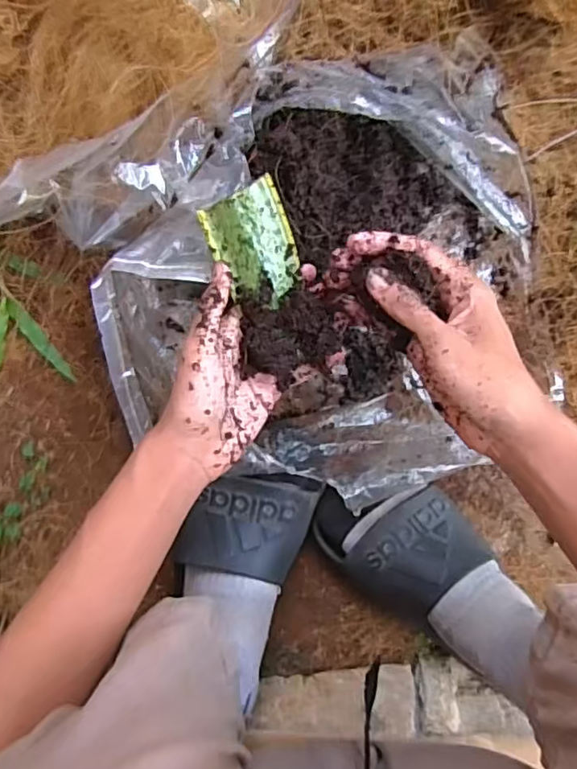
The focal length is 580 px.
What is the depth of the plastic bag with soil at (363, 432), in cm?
45.9
